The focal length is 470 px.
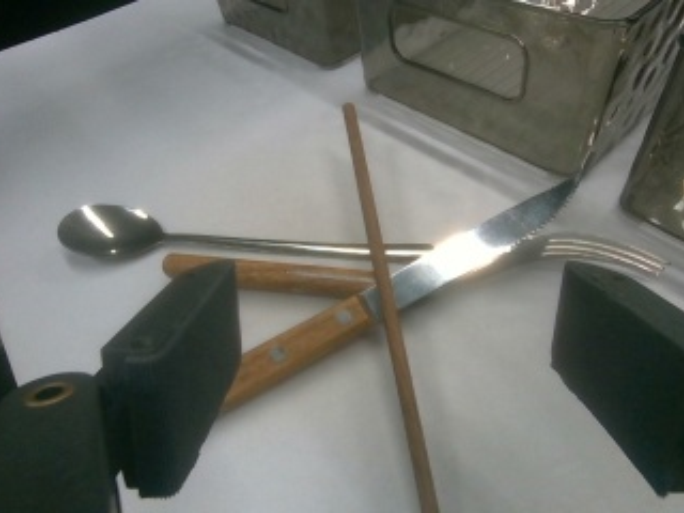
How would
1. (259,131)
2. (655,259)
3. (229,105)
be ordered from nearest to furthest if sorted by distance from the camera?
(655,259), (259,131), (229,105)

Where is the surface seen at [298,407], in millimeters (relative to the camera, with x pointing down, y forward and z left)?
(55, 169, 16)

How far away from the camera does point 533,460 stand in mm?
146

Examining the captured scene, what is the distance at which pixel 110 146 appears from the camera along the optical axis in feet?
0.98

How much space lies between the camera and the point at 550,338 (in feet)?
0.56

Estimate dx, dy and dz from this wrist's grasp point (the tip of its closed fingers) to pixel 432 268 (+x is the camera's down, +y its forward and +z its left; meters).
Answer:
(-0.002, 0.068, -0.024)

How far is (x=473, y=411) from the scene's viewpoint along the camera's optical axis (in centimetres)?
15.9

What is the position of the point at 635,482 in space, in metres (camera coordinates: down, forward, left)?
(0.069, 0.138, -0.089)

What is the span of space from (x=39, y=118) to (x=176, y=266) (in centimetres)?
22.2

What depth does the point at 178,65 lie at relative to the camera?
1.180 feet

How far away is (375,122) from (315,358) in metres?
0.16

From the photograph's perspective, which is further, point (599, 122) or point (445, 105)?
point (445, 105)

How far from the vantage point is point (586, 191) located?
8.50 inches

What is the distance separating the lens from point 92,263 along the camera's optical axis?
0.761ft

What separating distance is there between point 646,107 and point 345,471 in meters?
0.23

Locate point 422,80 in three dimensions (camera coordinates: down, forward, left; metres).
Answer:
(-0.097, 0.254, -0.044)

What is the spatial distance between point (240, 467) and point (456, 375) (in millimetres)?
82

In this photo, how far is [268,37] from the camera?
35.5cm

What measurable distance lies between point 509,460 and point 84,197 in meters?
0.25

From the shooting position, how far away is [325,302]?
19.6 centimetres

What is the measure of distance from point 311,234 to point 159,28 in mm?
300

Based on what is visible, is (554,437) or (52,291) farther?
(52,291)

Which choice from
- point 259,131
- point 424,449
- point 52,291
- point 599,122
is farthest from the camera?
point 259,131

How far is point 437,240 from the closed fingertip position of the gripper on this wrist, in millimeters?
104

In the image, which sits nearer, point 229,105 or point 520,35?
point 520,35

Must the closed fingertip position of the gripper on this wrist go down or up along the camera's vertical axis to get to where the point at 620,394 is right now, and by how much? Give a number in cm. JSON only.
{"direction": "down", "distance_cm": 1.7}

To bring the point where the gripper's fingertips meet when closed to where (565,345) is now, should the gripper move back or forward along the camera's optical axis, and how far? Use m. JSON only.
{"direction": "back", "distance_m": 0.019}
